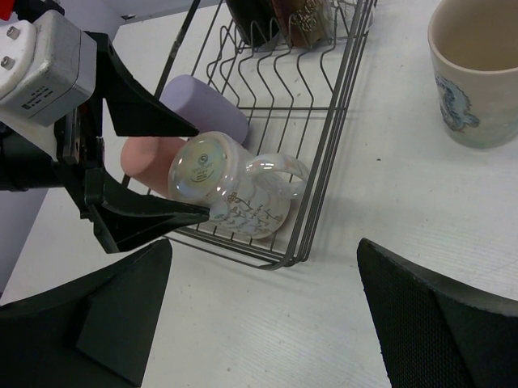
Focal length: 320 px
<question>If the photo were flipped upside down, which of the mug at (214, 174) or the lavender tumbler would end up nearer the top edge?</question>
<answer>the mug</answer>
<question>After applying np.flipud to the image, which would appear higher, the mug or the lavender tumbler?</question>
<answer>the mug</answer>
